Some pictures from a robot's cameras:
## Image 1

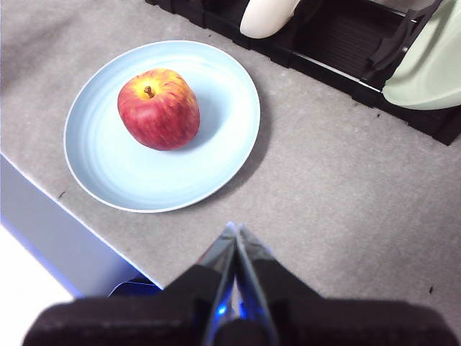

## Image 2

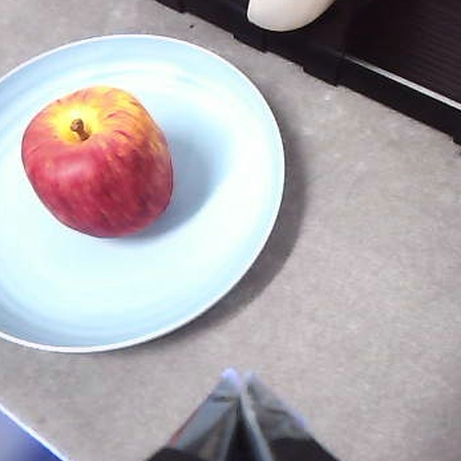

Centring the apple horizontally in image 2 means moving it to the right.
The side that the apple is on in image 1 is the left.
